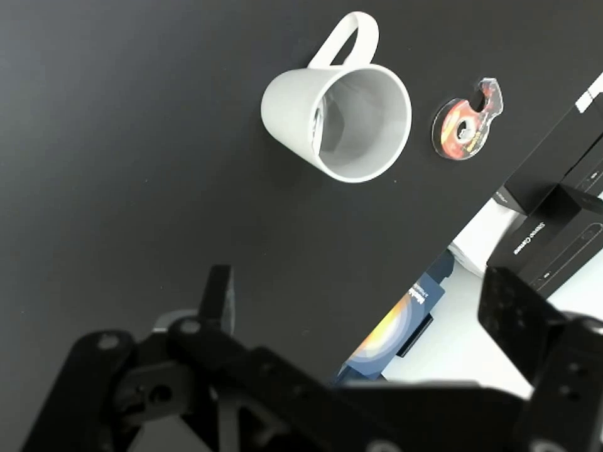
How far does the blue printed box at (390, 332) lie from the point of view of this shot? (in millimetres) A rough figure will do.
Answer:
~907 millimeters
Tell me if point (264, 255) is beyond 700 millimeters from the camera. Return a boolean.
Answer:
false
I want to know how far point (189, 101) is from the camera. (in millimetres) A rough figure will do.
Answer:
~407 millimeters
depth of point (526, 225)
(in millimetres) A rough figure will do.
Answer:
~852 millimeters
How far off is point (98, 385) from whoever took this picture? (in millimetres) A rough figure will do.
Answer:
~90 millimeters
Please tell me the depth of point (210, 182) as seen from the camera. (in millimetres) A rough figure will do.
Answer:
~439 millimeters
